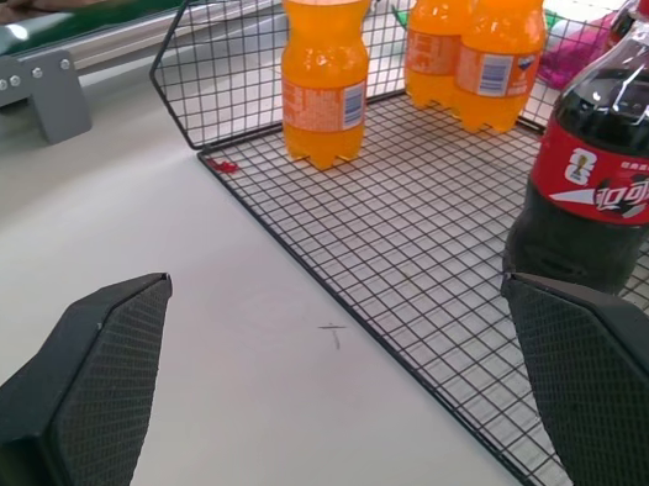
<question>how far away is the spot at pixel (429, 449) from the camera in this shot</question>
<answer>8.2 inches.</answer>
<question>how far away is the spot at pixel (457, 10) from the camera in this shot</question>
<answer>15.9 inches.</answer>
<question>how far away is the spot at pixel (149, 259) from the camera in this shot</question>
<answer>11.6 inches.</answer>
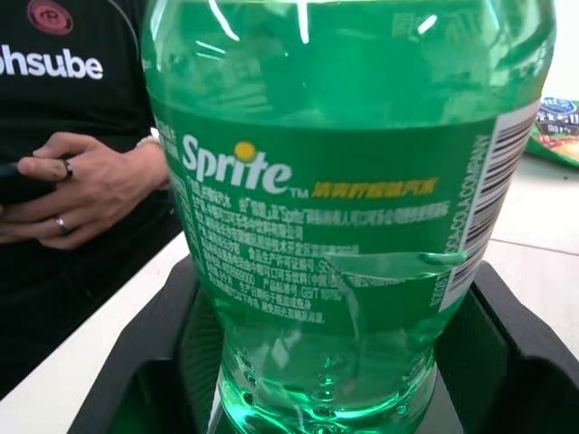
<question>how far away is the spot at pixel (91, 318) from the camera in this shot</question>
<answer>9.9 inches.</answer>
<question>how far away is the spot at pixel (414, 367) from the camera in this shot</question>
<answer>2.8 inches.</answer>
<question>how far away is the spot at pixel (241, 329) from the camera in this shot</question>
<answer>2.6 inches.</answer>
